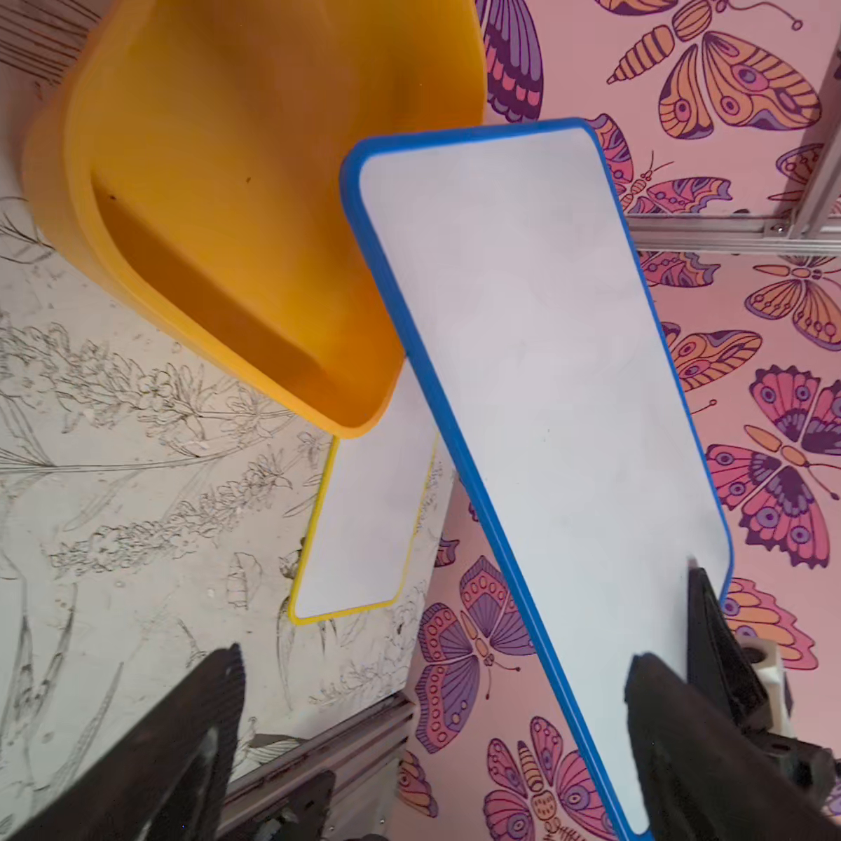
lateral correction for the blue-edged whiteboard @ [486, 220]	Right.
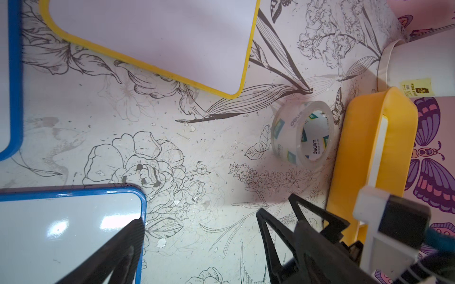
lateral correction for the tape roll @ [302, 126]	Right.
